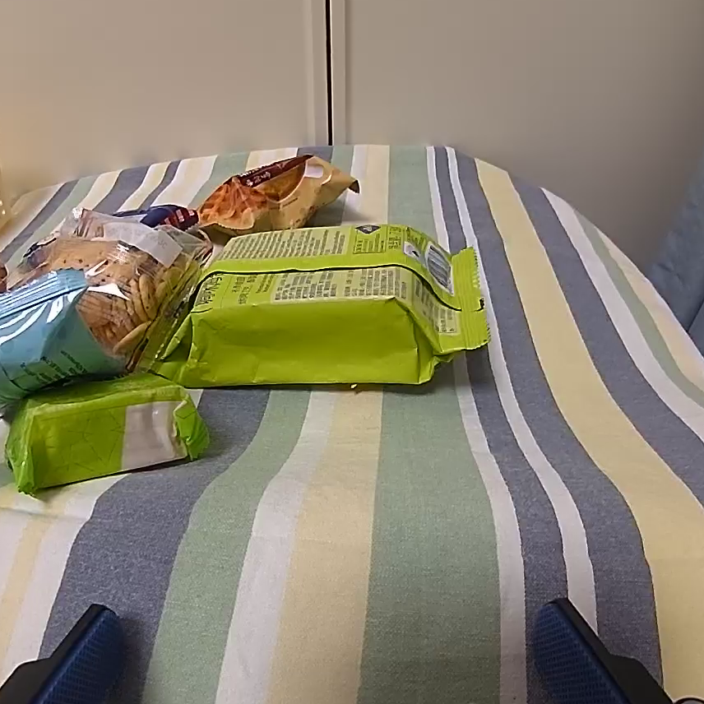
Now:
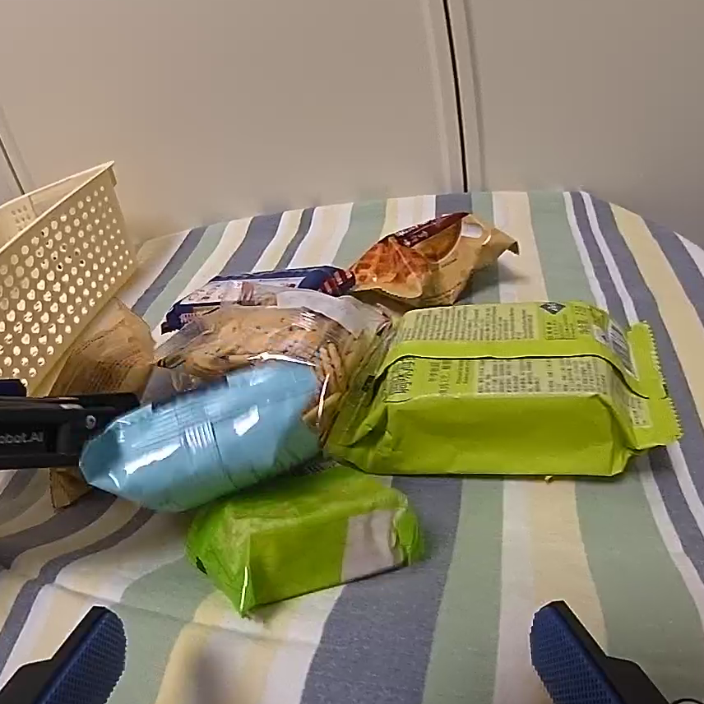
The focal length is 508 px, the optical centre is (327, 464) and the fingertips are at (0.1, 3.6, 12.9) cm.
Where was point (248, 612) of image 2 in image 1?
[28, 488]
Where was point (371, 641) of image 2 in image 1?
[135, 514]
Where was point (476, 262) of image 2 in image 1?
[315, 200]
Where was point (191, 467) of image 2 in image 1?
out of view
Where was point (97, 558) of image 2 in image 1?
out of view
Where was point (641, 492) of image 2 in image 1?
[454, 402]
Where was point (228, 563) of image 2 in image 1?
[18, 447]
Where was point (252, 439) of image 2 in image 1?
[24, 335]
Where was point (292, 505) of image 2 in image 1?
[81, 398]
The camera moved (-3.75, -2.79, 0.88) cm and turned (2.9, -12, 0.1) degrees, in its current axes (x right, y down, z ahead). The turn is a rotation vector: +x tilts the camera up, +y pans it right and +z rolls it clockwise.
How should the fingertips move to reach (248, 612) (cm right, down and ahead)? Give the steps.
In image 1: (28, 488)
Lens distortion: large, but it mostly cancels out here
With the camera's turn undone = (28, 488) rotated by (-2.9, 12, -0.1) degrees = (157, 511)
Shift in y = 511 - 612 = -101 px
Pixels from centre = 511 - 464 = 47 px
Depth = (focal length * move down - pixels from centre * move ahead) / shift = (508 * (-2.79) - 47 * 0.88) / (-101) = (-1417.32 - 41.36) / (-101) = -1458.68 / (-101) = 14.4 cm
Right of the camera ~ -2.3 cm
Down from the camera ~ 4.4 cm
From the fingertips = (right, down, depth) - fingertips = (-2.3, 4.4, 14.4) - (0.1, 3.6, 12.9) = (-2.4, 0.8, 1.5) cm
If I closed now, would that point be between the fingertips? maybe
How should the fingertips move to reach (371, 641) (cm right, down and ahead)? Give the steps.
In image 1: (135, 514)
Lens distortion: too large to triangulate
Depth ~ 13.6 cm
Right of the camera ~ 1.2 cm
Down from the camera ~ 5.0 cm
From the fingertips = (right, down, depth) - fingertips = (1.2, 5.0, 13.6) - (0.1, 3.6, 12.9) = (1.1, 1.4, 0.7) cm
If I closed now, would that point be between the fingertips? maybe
